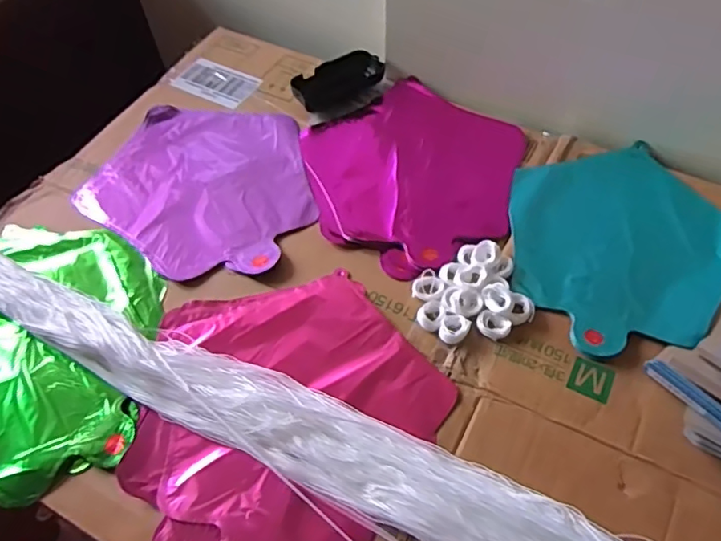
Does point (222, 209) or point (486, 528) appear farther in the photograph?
point (222, 209)

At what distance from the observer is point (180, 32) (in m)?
1.08

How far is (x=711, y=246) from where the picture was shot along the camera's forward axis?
555 mm

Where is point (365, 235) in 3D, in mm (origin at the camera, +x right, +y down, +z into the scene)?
(5, -33, 567)

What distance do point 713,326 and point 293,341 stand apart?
364 mm

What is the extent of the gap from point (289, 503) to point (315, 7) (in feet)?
3.31

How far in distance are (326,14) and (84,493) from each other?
100.8cm

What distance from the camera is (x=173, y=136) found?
659mm

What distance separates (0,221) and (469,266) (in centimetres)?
49.8

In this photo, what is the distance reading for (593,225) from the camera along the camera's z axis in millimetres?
572

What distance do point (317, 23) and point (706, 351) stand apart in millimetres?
971

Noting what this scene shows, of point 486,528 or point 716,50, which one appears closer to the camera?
point 486,528

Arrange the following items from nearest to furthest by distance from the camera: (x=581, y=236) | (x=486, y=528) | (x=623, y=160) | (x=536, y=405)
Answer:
(x=486, y=528), (x=536, y=405), (x=581, y=236), (x=623, y=160)

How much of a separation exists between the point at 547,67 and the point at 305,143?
0.958 feet

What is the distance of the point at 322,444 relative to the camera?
42.7 cm

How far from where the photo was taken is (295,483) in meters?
0.42

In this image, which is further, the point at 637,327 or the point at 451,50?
the point at 451,50

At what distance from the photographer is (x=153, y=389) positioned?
18.06 inches

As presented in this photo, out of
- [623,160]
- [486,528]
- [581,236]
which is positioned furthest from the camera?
[623,160]

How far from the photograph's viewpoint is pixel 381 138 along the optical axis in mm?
657

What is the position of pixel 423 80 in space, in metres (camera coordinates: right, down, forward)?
(0.076, -0.227, 0.709)

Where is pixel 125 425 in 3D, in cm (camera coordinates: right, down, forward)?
(-19.3, 12.7, 45.0)

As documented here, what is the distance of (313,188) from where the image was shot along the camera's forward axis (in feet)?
2.00
